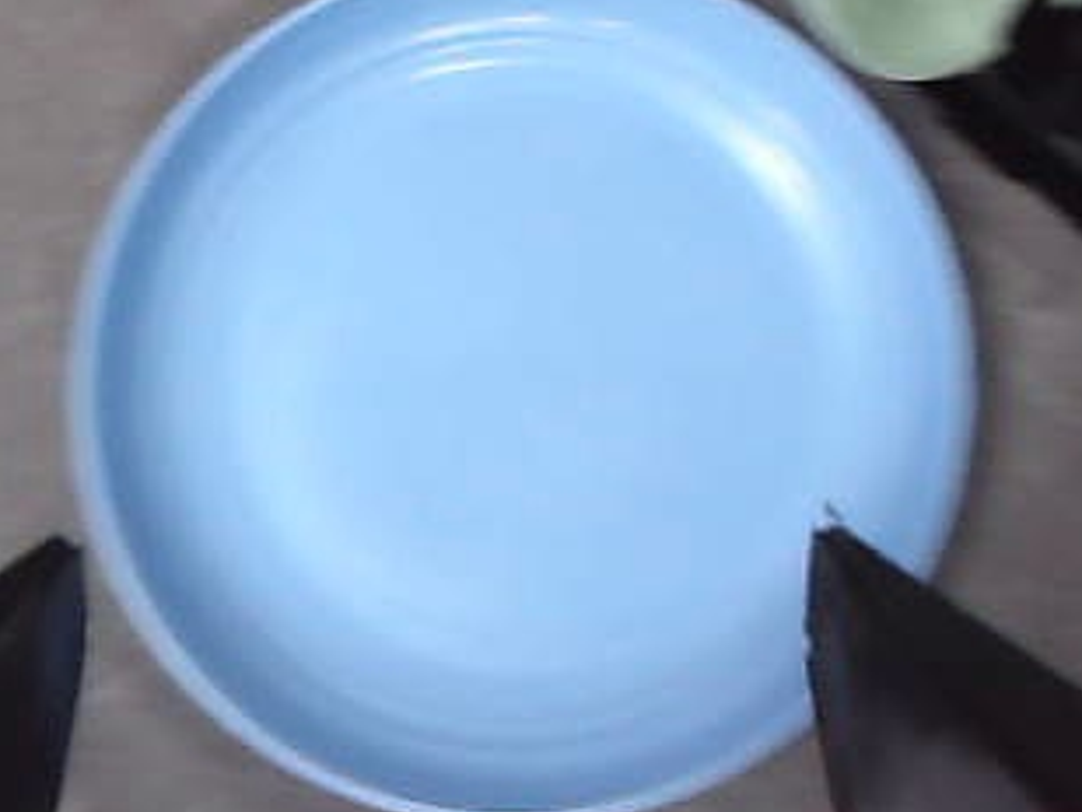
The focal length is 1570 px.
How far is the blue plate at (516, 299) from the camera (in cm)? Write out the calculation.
Actual size ~ 20.1 cm
Opposite edges: (239, 737), (790, 35)
Size in pixels = sqrt((790 - 239)**2 + (737 - 35)**2) = 892 px
Distance = focal length * actual size / size in pixels = 1570 * 20.1 / 892 = 35.4 cm
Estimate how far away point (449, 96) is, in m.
0.394
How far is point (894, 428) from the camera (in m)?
0.357
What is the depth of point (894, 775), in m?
0.099
